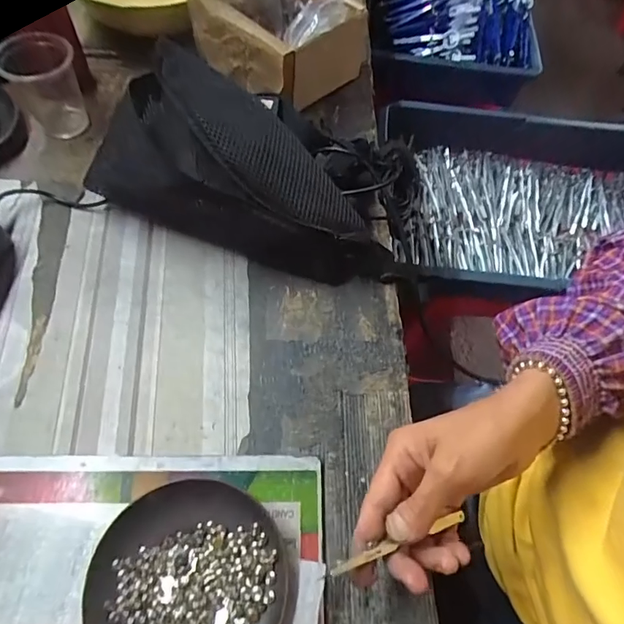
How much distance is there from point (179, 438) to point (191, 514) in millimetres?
58

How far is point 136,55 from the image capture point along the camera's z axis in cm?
53.7

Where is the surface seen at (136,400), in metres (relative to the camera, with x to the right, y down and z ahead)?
(-0.134, 0.067, 0.346)

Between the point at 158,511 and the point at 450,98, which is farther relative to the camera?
the point at 450,98

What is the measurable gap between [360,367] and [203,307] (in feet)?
0.462

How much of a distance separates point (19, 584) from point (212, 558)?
121 millimetres

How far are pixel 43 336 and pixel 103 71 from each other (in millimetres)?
305

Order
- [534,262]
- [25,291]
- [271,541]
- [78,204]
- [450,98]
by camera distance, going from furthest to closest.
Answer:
[450,98] → [534,262] → [78,204] → [25,291] → [271,541]

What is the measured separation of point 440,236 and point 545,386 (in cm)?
34.5

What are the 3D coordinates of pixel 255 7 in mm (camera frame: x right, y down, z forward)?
(-61, -325, 487)

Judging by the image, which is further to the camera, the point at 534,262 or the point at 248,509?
the point at 534,262

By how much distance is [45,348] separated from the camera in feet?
1.159

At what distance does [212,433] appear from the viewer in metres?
0.337

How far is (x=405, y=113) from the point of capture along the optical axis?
62.2 centimetres

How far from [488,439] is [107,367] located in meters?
0.278

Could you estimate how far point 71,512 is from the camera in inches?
11.92

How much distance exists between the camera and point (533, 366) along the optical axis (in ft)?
0.970

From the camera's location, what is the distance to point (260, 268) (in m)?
0.406

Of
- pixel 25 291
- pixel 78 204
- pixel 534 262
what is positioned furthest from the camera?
pixel 534 262

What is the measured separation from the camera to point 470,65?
2.365ft

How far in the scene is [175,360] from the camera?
358mm

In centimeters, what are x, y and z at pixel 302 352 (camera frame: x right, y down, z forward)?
(-0.7, 3.3, 37.1)

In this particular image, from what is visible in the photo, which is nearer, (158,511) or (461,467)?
(461,467)
